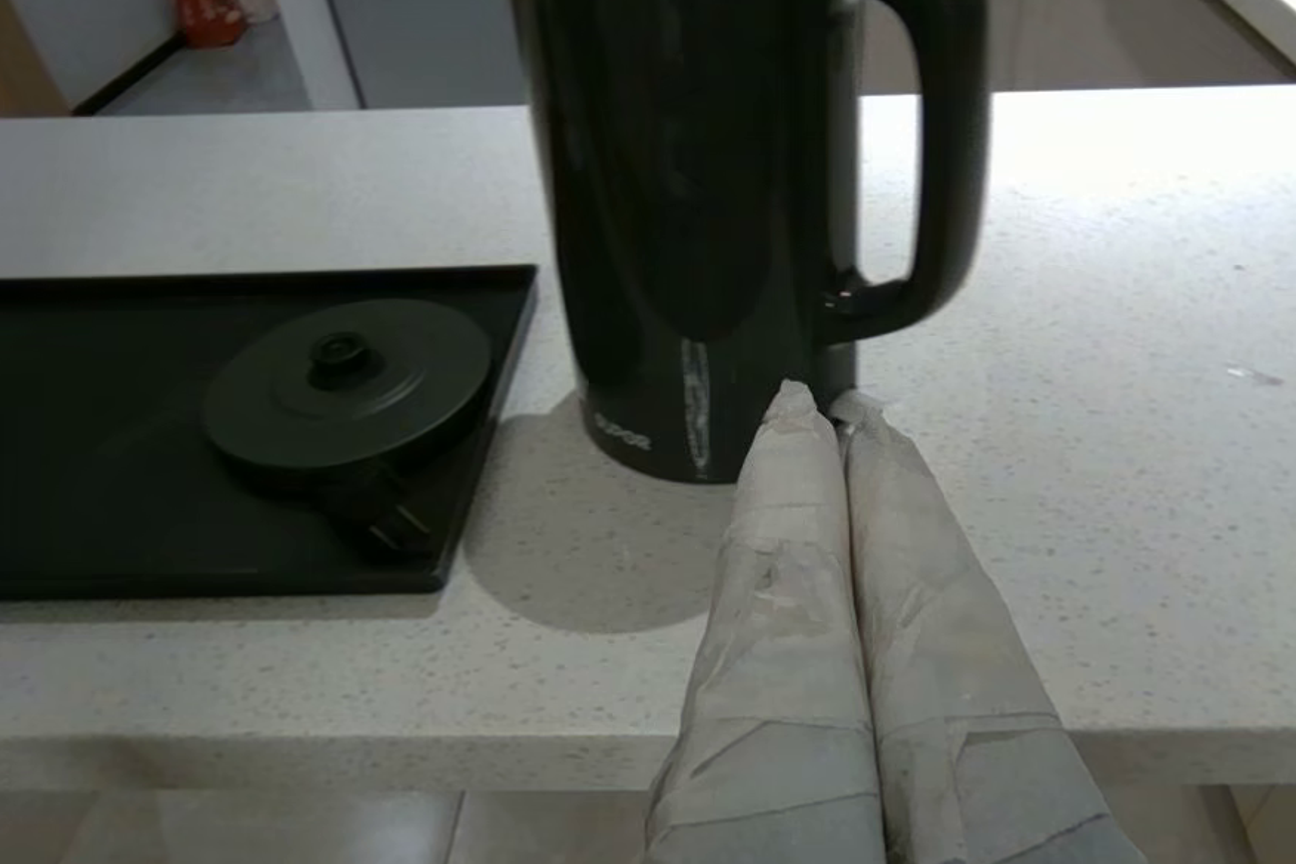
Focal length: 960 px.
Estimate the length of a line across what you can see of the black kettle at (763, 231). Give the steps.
Physical size ~ 16.2 cm
Endpoints: (554, 231), (977, 231)
Size in the image = 977 - 554 = 423 px
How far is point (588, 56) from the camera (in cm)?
31.1
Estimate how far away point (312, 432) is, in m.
0.43
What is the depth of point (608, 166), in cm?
33.6
